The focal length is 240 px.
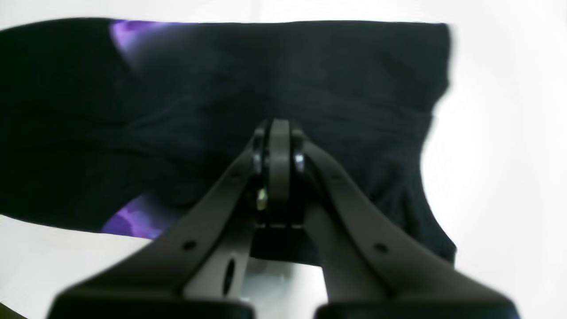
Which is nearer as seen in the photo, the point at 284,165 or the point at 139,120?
the point at 284,165

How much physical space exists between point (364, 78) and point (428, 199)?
0.337ft

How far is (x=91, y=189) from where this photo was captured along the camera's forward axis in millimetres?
174

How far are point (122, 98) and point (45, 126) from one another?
59mm

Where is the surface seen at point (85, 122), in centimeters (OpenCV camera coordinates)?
(-14.5, -2.7, 17.5)

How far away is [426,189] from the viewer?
18.5cm

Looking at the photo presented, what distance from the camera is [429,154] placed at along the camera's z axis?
0.613 ft

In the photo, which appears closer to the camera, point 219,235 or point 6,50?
point 219,235

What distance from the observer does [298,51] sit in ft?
0.587

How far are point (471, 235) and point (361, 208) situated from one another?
0.174 m

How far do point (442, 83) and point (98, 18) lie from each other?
27.4 centimetres

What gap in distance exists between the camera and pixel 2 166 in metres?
0.170

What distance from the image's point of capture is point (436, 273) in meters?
0.051

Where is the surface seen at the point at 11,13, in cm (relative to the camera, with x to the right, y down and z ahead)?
(-22.9, -12.3, 19.8)

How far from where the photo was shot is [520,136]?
0.187m

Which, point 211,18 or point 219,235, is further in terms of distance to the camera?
point 211,18

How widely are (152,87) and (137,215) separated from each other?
9.4 centimetres

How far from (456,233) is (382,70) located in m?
0.138

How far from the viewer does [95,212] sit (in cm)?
17.4

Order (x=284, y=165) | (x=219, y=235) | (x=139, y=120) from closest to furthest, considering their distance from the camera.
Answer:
(x=219, y=235), (x=284, y=165), (x=139, y=120)

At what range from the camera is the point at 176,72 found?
0.179 meters

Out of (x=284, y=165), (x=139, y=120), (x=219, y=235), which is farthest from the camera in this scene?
(x=139, y=120)

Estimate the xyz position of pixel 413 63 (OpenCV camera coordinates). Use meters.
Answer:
(0.101, -0.076, 0.190)
